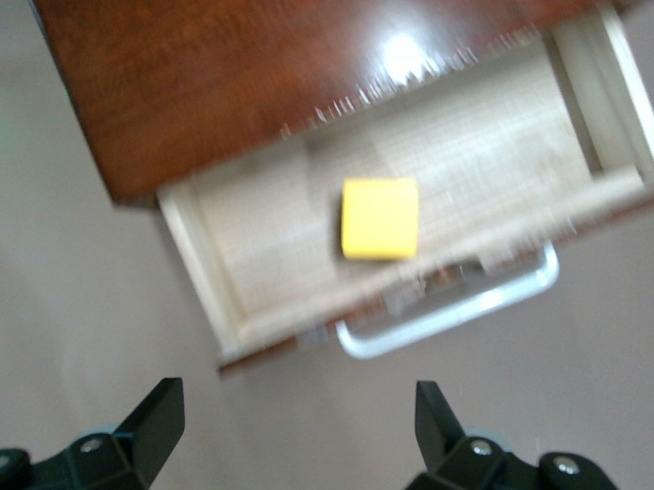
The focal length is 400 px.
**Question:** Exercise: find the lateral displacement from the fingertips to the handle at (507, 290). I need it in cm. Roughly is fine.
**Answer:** right by 17 cm

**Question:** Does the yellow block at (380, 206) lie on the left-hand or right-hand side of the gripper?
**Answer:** right

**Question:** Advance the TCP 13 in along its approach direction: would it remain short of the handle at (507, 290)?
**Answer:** nope

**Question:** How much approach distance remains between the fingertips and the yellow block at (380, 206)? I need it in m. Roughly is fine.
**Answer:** 0.13 m

